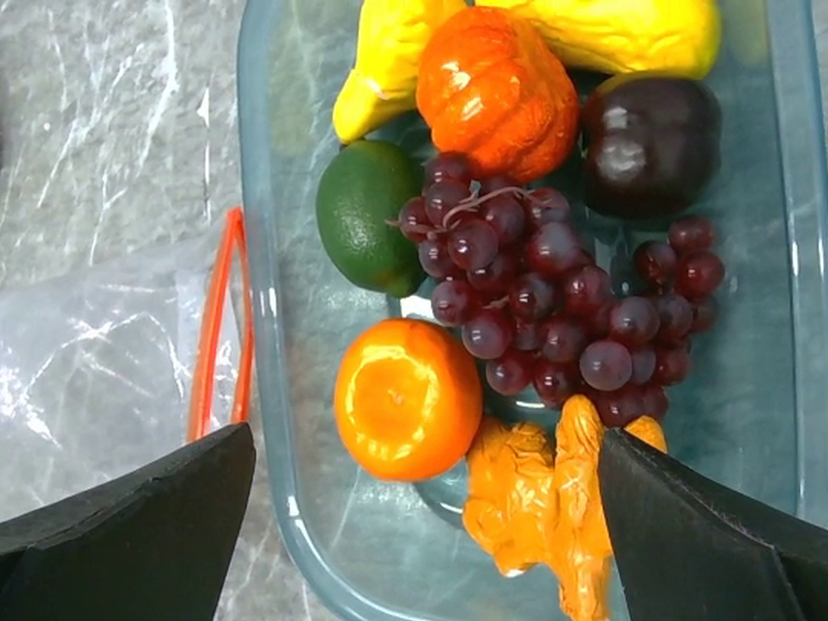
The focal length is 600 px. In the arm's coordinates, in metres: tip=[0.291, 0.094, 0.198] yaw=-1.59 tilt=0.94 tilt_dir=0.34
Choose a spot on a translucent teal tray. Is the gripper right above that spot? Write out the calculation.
Translucent teal tray: at (381, 551)
Spot straight below the gripper: (559, 402)
Error right in the picture ≈ -0.129 m
Error up in the picture ≈ -0.101 m
Picture right, in the arm's axes = (cos(yaw), sin(yaw)) = (cos(-1.59), sin(-1.59)) = (-0.019, -1.000)
Picture up, in the arm's axes = (-sin(yaw), cos(yaw)) = (1.000, -0.019)
Move = error right × picture right + error up × picture up = -0.129 × (-0.019, -1.000) + (-0.101) × (1.000, -0.019) = (-0.099, 0.131) m
New position = tip + move = (0.291, 0.094) + (-0.099, 0.131) = (0.192, 0.225) m
Distance to move = √((-0.099)² + 0.131²) = 0.164 m
Lined up (within 0.02 m)? 0.164 ≥ 0.02, so no
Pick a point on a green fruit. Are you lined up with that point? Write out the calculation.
Green fruit: at (367, 183)
Spot straight below the gripper: (559, 402)
Error right in the picture ≈ -0.097 m
Error up in the picture ≈ 0.106 m
Picture right, in the arm's axes = (cos(yaw), sin(yaw)) = (cos(-1.59), sin(-1.59)) = (-0.019, -1.000)
Picture up, in the arm's axes = (-sin(yaw), cos(yaw)) = (1.000, -0.019)
Move = error right × picture right + error up × picture up = -0.097 × (-0.019, -1.000) + 0.106 × (1.000, -0.019) = (0.108, 0.095) m
New position = tip + move = (0.291, 0.094) + (0.108, 0.095) = (0.399, 0.189) m
Distance to move = √(0.108² + 0.095²) = 0.144 m
Lined up (within 0.02 m)? 0.144 ≥ 0.02, so no
